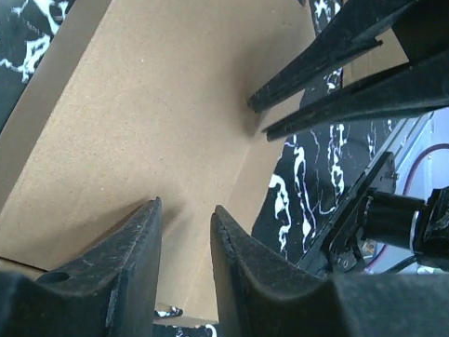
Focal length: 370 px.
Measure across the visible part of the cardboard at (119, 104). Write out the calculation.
True size ≈ 13.2 cm
Edge pixels: (36, 71), (274, 167)
Size in the image = √((274 − 36)² + (167 − 71)²) = 257 px
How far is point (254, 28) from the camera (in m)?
0.184
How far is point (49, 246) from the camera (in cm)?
12.6
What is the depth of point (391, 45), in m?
0.337
